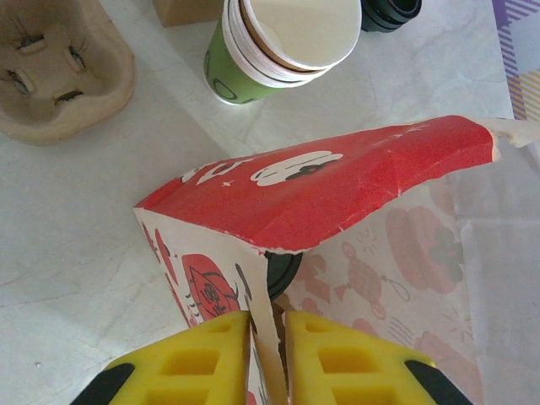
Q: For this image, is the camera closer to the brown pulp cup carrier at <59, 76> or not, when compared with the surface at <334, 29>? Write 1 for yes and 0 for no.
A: 0
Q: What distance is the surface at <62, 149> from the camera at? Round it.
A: About 28 cm from the camera.
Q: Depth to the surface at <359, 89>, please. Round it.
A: Somewhere near 41 cm.
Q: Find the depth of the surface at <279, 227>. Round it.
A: Around 8 cm.
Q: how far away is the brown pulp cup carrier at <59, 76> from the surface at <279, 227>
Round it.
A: I'd say 27 cm.
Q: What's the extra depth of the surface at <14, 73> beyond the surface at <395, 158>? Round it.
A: Around 15 cm, I think.
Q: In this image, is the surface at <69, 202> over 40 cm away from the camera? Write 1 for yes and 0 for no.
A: 0
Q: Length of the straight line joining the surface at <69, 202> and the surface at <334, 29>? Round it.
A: Approximately 25 cm.
